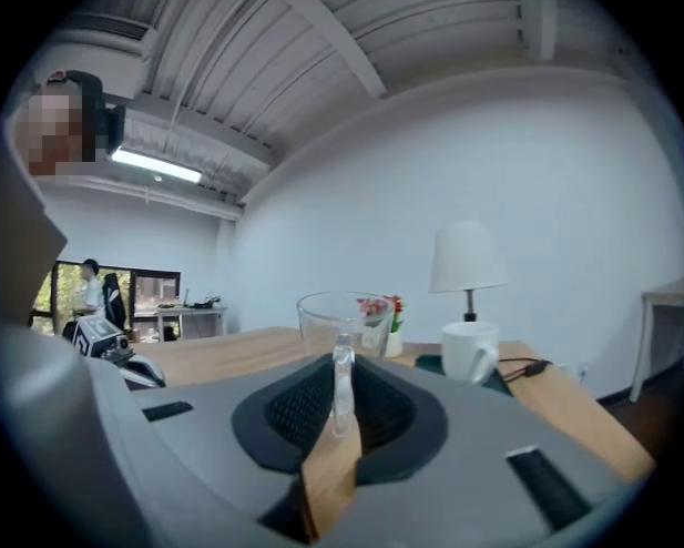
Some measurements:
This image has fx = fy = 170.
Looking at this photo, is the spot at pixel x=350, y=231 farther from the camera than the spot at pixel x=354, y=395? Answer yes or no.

Yes.

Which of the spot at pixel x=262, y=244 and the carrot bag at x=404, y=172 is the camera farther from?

This image doesn't seem to have a carrot bag in it.

